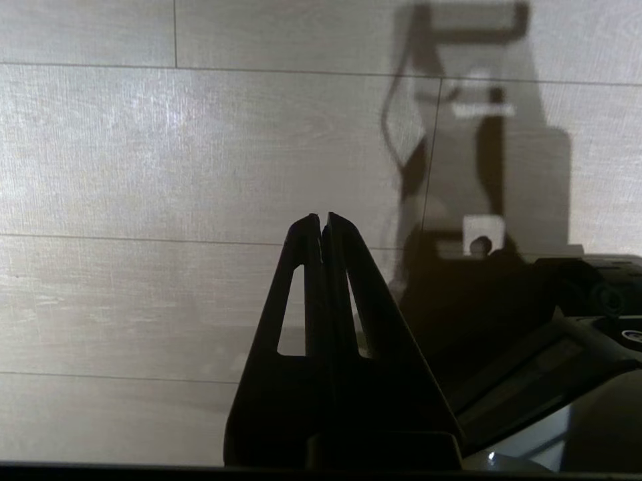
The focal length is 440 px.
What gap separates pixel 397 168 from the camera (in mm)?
513

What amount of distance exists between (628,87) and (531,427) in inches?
15.41

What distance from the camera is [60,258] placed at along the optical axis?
518 millimetres

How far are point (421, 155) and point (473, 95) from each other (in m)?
0.082

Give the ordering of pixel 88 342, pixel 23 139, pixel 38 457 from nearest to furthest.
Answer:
pixel 23 139, pixel 88 342, pixel 38 457

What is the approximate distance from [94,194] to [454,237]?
43.3 cm

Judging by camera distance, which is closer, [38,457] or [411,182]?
[411,182]

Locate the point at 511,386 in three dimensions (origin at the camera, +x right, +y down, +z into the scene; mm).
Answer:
(153, 119, 366)

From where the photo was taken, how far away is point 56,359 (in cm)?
55.9

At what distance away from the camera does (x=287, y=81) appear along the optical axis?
0.478 metres

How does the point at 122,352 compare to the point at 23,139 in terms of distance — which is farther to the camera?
the point at 122,352

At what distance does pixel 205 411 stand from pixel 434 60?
0.528 metres

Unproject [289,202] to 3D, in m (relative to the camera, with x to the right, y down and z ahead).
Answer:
(-0.038, -0.045, 0.517)

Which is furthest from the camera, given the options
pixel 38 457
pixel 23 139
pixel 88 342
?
pixel 38 457

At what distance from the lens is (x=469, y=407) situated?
0.382 m

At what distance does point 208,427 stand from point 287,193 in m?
0.354

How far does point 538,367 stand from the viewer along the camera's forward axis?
36.1 cm

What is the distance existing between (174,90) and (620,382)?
1.572 feet

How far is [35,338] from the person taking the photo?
1.800ft

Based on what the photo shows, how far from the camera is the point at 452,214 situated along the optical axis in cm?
53.3

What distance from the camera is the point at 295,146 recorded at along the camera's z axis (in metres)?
0.499

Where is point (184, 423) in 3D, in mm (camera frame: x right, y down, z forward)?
(-193, 259, 599)

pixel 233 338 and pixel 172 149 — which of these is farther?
pixel 233 338
